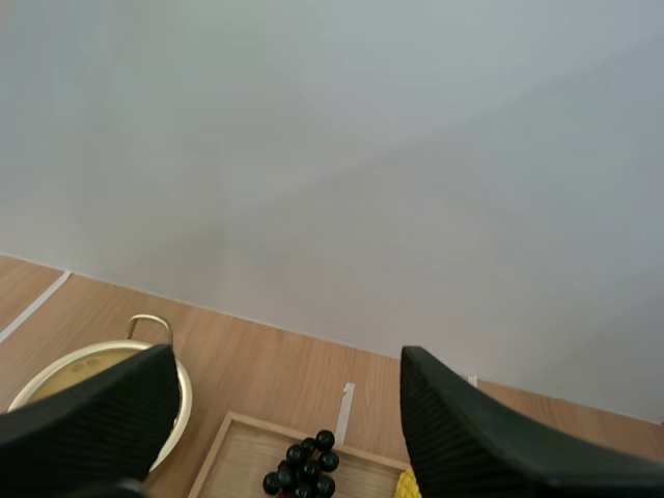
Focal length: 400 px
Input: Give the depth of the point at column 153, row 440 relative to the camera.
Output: 10.1 cm
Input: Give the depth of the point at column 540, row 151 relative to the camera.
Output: 34.6 cm
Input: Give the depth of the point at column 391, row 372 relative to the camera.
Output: 54.3 cm
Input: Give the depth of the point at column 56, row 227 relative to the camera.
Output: 54.5 cm
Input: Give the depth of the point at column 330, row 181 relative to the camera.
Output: 40.8 cm
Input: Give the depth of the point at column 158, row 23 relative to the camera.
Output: 34.4 cm
